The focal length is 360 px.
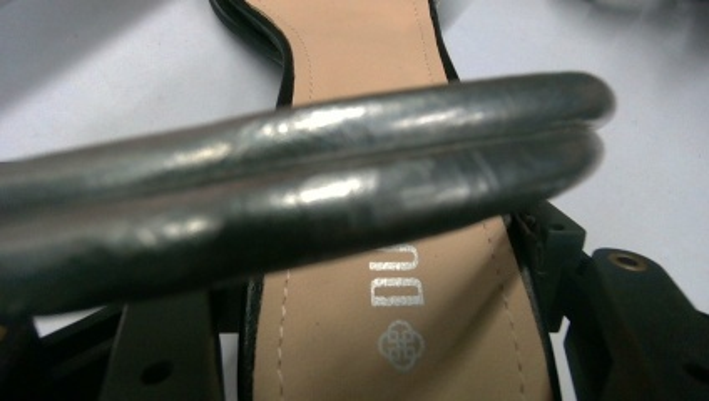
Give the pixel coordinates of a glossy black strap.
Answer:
(293, 192)

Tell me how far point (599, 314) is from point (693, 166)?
0.134 metres

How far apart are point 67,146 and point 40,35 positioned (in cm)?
4.7

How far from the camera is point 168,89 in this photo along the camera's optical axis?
0.418 feet

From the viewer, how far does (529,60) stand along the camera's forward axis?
0.507 feet

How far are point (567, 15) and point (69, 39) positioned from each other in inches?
8.18

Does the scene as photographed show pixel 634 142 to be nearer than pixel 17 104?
No

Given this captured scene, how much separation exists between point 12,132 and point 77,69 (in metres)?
0.029

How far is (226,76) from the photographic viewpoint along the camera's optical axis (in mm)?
132

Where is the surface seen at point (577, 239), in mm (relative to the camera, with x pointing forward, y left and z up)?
(71, -44, -8)

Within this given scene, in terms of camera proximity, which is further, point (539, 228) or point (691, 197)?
point (691, 197)

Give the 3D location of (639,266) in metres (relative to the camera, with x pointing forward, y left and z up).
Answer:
(0.068, -0.054, -0.012)

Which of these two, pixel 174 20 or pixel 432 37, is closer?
pixel 432 37

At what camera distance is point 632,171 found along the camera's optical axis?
14.2cm

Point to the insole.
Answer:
[402,293]

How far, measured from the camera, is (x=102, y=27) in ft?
0.436

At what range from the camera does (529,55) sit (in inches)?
6.13

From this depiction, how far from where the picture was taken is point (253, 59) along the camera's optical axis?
5.38 inches

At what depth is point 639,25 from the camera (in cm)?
17.3
